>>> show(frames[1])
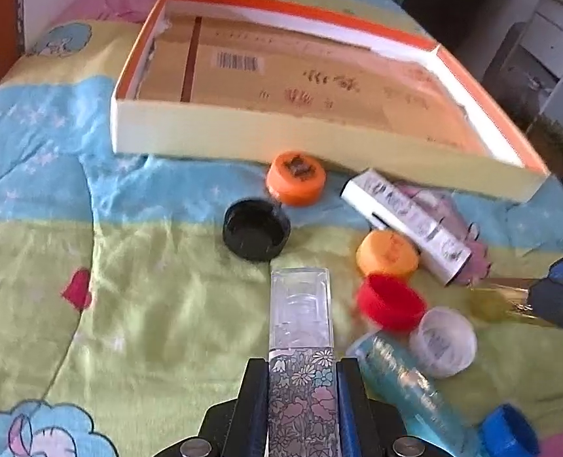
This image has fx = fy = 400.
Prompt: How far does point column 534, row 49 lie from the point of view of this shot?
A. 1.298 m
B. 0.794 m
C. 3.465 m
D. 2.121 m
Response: A

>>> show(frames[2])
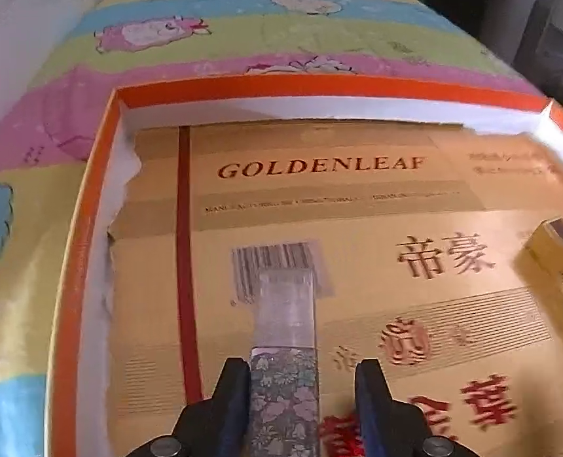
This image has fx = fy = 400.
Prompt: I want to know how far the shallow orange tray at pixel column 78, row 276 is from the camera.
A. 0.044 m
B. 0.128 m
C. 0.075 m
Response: B

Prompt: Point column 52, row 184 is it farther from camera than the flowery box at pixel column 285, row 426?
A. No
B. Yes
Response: B

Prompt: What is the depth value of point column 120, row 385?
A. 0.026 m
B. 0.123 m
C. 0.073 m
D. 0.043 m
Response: B

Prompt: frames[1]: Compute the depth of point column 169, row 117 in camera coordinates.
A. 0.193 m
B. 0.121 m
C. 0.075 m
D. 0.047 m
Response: A

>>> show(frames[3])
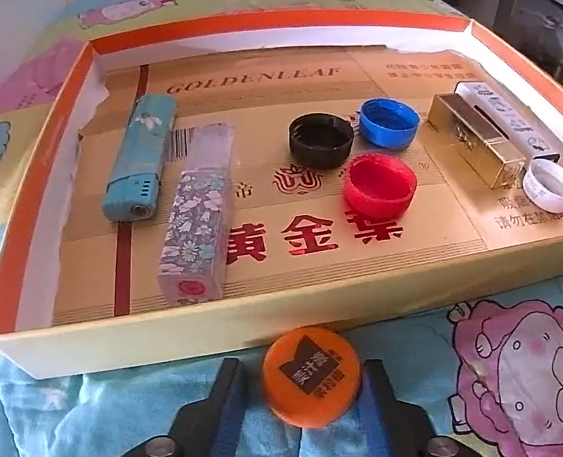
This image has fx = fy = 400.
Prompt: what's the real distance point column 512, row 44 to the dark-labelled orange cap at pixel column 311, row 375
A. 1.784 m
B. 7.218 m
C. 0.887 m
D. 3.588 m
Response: A

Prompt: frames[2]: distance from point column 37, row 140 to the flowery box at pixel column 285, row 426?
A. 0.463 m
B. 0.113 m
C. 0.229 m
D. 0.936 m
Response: C

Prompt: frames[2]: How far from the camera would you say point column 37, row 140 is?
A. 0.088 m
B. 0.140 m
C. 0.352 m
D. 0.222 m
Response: D

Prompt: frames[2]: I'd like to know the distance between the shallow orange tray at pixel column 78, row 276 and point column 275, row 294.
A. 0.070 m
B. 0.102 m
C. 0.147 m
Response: A

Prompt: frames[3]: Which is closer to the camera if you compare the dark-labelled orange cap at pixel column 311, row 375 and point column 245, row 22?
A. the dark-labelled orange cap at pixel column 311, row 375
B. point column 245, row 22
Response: A

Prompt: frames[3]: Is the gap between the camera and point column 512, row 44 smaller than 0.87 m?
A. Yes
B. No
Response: B

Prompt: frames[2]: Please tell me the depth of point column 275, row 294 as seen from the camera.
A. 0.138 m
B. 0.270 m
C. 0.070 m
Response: A

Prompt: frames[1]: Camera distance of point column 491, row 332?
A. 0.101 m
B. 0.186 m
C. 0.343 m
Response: B

